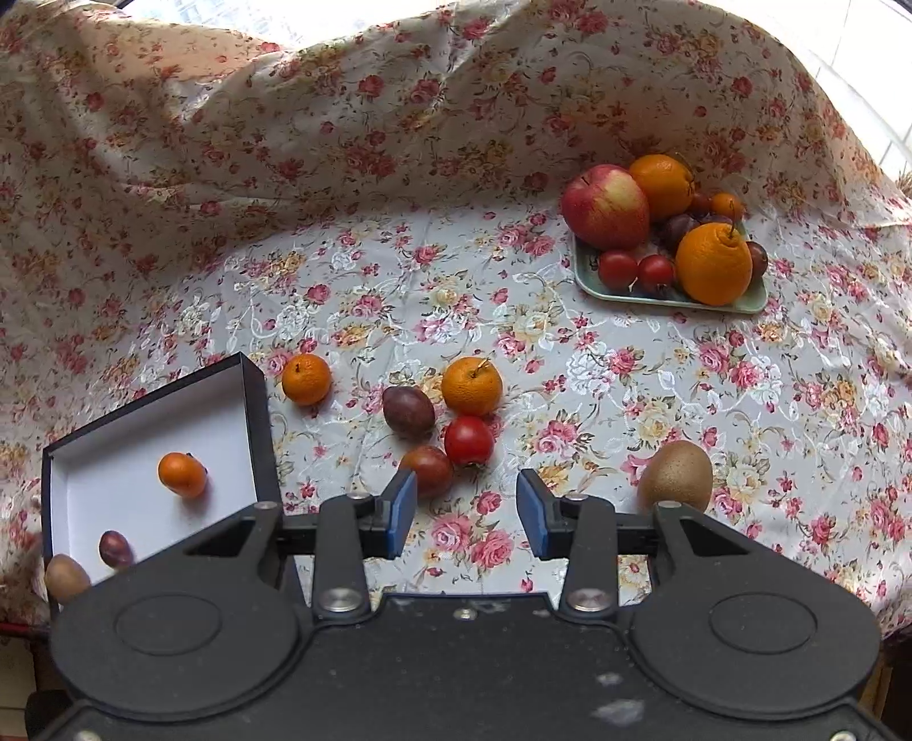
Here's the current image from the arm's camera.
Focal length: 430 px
Taking x as the pixel column, increasing rightward, which object would argmin over x return: the kiwi at pixel 679,472 or the tomato at pixel 467,441?
the tomato
Sliding a ruler held flat across the picture from its bottom edge upward, which of the tomato at pixel 467,441 or the apple at pixel 603,207 does the ruler reach first?
the tomato
In standard pixel coordinates, does the kiwi at pixel 679,472 have a larger x-coordinate than the tomato at pixel 467,441?
yes
Plotting raw top-origin pixel (x, y) centers on a standard y-up chart, which point sits nearer the chart's top, the kiwi at pixel 679,472 or the apple at pixel 603,207?
the kiwi
